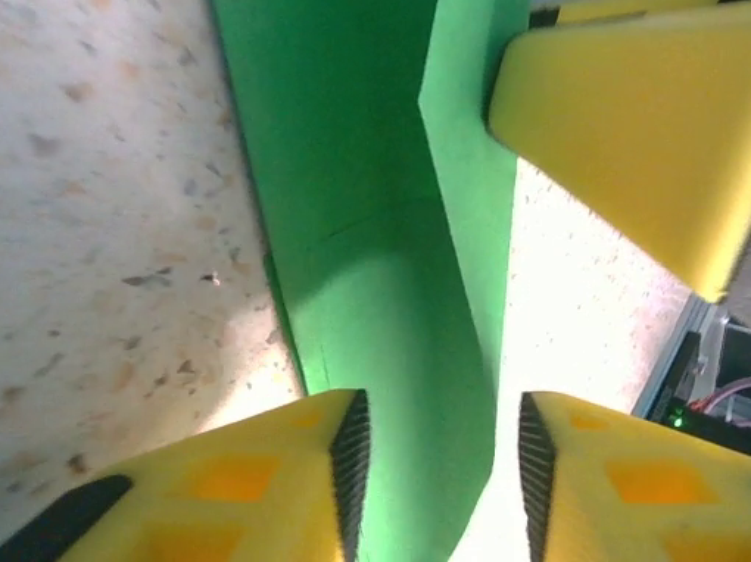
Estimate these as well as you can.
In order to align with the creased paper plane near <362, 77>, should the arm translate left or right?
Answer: Left
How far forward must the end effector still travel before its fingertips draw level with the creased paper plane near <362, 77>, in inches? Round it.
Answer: 1 inch
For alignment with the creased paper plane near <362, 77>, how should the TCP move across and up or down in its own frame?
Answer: Left by 1.4 cm, then up by 4.9 cm
